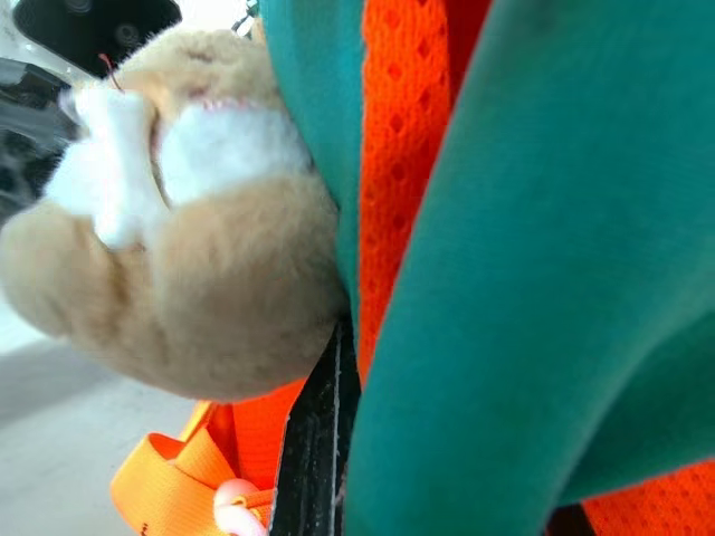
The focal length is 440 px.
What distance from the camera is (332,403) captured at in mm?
69

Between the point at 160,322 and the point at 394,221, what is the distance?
0.043 m

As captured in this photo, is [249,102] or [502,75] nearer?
[502,75]

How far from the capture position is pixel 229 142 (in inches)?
2.99

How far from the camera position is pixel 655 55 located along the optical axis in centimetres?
4.3

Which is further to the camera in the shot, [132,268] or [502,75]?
[132,268]

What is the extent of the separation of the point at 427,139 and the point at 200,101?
1.65 inches

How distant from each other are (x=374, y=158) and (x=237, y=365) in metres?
0.047

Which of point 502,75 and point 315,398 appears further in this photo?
point 315,398

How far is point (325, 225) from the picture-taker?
0.073 meters

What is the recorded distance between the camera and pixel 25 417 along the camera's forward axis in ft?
0.917

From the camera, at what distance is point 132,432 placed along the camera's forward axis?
266mm

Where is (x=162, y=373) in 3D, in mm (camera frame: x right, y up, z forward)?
(-36, -20, 83)

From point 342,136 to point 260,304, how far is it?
0.100 ft

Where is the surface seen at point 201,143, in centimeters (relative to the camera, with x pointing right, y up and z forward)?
(-2.6, 2.1, 7.6)

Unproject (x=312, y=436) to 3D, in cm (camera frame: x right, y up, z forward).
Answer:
(-0.6, -2.6, 6.7)

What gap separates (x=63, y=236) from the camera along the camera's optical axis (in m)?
0.074

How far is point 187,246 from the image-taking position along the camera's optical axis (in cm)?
7.0

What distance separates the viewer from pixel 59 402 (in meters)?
0.288

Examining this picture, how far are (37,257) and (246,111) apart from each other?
0.142 feet

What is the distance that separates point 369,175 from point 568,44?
29 millimetres
